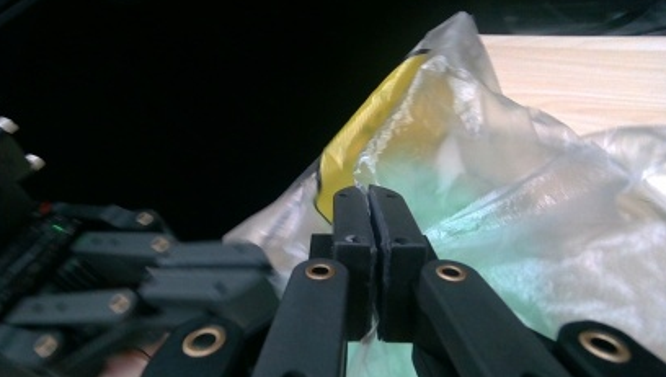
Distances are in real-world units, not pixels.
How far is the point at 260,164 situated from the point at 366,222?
0.950 meters

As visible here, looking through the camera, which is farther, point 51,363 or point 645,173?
point 645,173

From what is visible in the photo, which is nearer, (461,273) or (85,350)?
(461,273)

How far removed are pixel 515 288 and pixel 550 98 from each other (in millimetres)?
233

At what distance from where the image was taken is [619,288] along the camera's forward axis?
21.4 centimetres

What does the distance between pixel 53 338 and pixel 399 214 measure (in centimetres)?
11.1

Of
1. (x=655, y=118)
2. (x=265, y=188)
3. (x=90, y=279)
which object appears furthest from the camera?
(x=265, y=188)

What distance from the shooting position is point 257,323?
102mm

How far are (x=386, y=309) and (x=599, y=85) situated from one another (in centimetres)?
38.1

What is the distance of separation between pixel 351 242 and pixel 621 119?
34.3 cm

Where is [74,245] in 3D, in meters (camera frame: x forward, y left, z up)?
(0.141, 0.104, -0.023)

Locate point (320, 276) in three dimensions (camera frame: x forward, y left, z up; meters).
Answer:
(0.072, 0.002, -0.018)

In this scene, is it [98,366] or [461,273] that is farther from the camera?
[98,366]

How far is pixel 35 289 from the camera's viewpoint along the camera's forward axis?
0.128 m

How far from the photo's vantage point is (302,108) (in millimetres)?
1038

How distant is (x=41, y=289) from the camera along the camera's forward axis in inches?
5.10

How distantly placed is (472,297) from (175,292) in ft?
0.274

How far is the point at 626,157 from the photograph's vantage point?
0.271 metres

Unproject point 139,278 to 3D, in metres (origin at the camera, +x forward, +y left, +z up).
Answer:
(0.139, 0.076, -0.035)

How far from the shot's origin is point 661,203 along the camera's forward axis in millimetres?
235

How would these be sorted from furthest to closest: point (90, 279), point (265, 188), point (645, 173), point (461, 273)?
point (265, 188) → point (645, 173) → point (90, 279) → point (461, 273)

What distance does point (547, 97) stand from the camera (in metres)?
0.364

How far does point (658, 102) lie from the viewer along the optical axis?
0.304m
